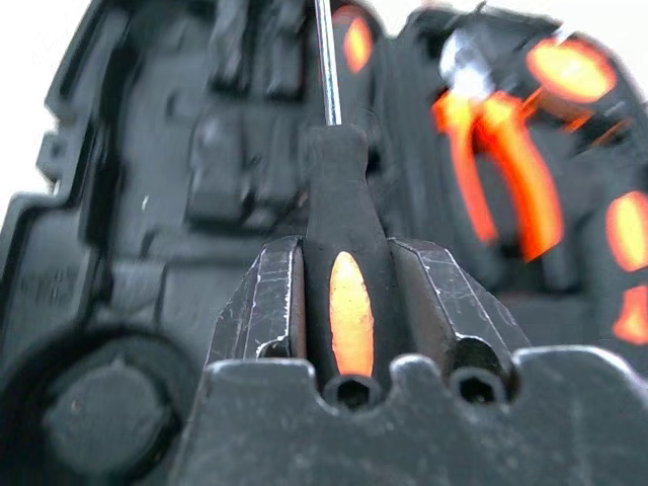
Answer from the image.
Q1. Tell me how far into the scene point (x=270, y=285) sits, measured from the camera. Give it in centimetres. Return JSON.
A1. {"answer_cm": 7.4}

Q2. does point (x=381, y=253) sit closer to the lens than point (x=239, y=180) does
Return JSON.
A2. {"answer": true}

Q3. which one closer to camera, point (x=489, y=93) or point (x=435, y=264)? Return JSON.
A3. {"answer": "point (x=435, y=264)"}

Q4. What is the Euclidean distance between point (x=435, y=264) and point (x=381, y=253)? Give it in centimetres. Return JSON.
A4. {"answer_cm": 1.5}

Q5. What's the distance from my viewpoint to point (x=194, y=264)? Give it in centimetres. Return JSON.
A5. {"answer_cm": 14.4}

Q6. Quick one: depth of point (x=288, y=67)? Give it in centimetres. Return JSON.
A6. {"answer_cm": 20.2}

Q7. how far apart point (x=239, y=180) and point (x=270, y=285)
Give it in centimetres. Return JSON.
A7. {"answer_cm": 9.4}

